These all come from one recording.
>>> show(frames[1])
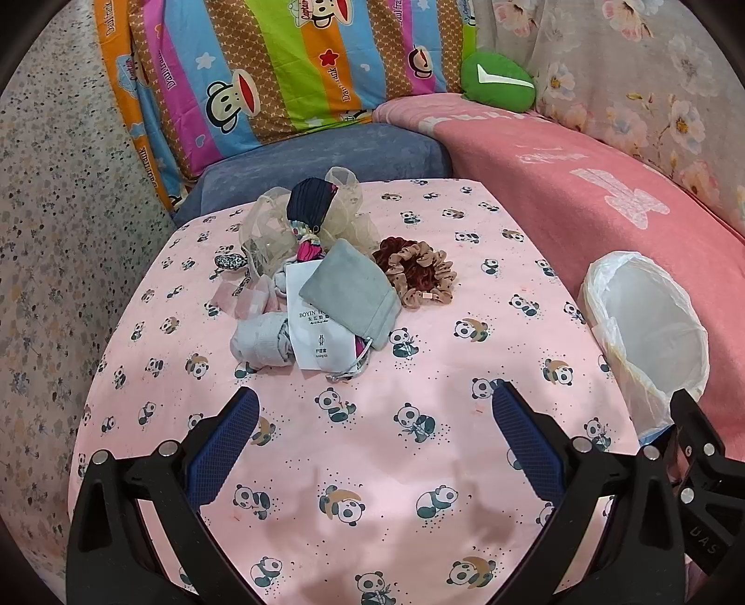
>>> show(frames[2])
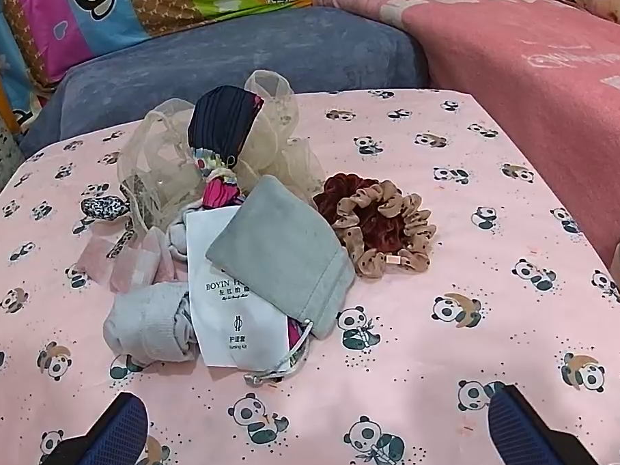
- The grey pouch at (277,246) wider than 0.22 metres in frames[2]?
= No.
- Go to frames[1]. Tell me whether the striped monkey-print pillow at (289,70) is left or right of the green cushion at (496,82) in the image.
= left
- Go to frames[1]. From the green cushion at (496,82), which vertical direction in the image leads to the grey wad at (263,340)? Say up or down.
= down
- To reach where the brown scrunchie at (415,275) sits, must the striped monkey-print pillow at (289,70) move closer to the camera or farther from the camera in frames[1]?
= closer
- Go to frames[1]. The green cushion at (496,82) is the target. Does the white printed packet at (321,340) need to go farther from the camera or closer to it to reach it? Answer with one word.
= farther
